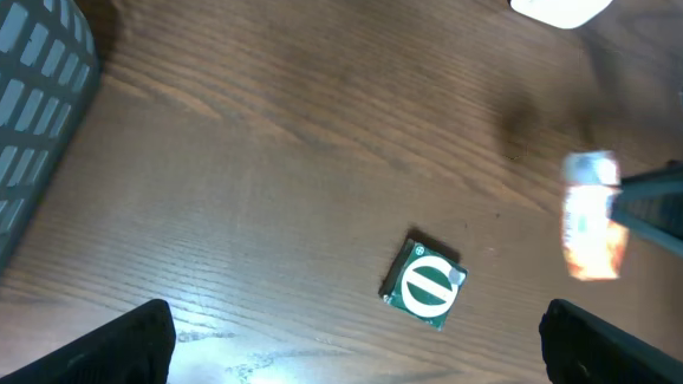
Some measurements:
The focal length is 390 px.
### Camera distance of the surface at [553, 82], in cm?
About 41.0cm

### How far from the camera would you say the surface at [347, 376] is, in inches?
About 14.3in

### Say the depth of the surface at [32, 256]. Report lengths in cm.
About 31.6cm

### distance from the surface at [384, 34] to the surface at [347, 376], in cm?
About 33.1cm

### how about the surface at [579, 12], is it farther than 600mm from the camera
No

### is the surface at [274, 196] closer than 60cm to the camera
Yes

